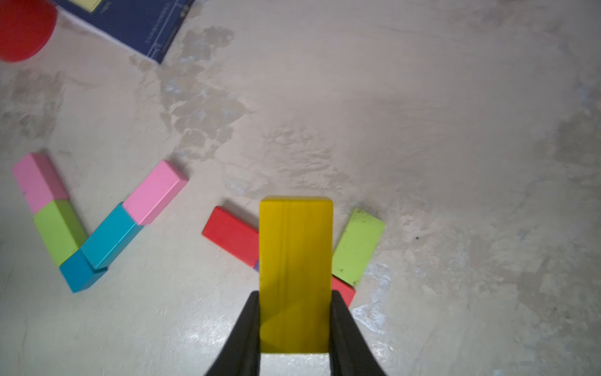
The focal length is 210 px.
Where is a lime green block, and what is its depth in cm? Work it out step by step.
Location: (362, 234)
Edge pixels: (340, 279), (370, 215)
Size in pixels = sqrt((370 - 340)^2 + (279 - 215)^2) = 71 px
True size ≈ 6.3 cm
Depth = focal length * true size / size in pixels = 210 * 6.3 / 71 = 18.6 cm
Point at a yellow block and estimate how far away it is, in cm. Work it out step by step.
Location: (295, 220)
Edge pixels: (259, 274), (330, 275)
Size in pixels = sqrt((330 - 259)^2 + (275 - 274)^2) = 71 px
True size ≈ 2.9 cm
Depth = focal length * true size / size in pixels = 210 * 2.9 / 71 = 8.6 cm
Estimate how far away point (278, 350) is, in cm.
8.6
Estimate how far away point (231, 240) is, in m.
0.206
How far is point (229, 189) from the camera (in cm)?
22.7
